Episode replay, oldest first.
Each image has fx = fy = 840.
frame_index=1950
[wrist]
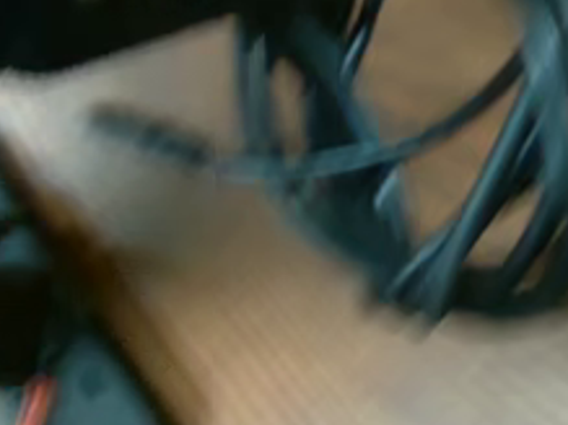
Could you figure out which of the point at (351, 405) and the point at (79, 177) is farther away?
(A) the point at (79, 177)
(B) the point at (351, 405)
A
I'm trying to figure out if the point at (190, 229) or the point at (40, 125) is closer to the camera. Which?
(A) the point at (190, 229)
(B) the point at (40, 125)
A
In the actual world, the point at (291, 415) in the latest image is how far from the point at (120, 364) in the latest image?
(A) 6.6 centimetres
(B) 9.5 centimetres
B
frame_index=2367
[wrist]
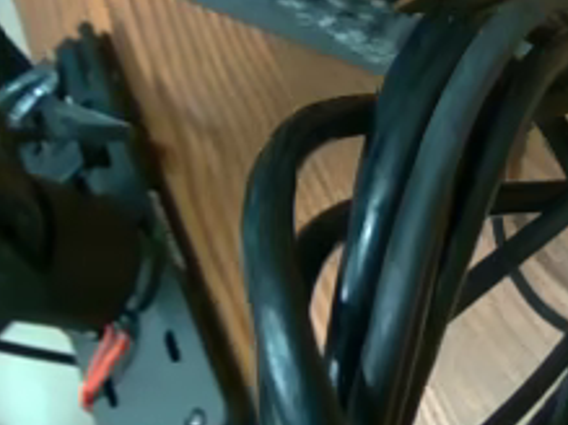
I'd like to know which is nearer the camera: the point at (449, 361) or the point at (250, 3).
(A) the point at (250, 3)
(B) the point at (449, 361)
A
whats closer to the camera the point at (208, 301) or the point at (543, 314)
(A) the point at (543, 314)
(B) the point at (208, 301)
A
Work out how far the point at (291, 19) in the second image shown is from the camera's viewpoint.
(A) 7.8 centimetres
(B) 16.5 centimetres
B
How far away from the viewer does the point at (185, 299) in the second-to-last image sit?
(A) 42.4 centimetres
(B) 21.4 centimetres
A
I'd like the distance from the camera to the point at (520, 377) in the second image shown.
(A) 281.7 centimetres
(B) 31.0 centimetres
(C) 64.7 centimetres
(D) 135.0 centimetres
B
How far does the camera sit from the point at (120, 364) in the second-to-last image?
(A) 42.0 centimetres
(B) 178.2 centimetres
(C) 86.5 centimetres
A
